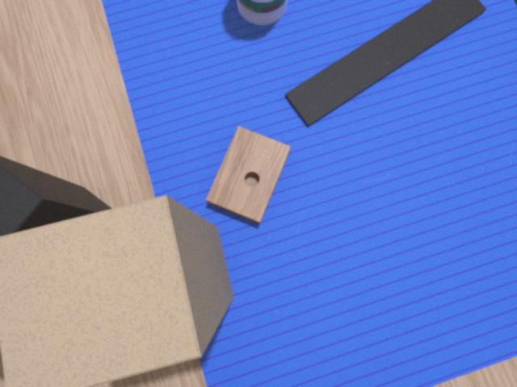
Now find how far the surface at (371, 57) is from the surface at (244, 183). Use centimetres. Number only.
16
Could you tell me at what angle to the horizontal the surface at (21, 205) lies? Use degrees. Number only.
0
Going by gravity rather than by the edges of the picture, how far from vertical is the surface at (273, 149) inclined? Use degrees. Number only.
90
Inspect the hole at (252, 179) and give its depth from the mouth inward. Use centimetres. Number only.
1
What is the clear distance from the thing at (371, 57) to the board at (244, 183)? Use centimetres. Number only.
3
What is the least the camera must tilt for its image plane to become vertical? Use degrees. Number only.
80
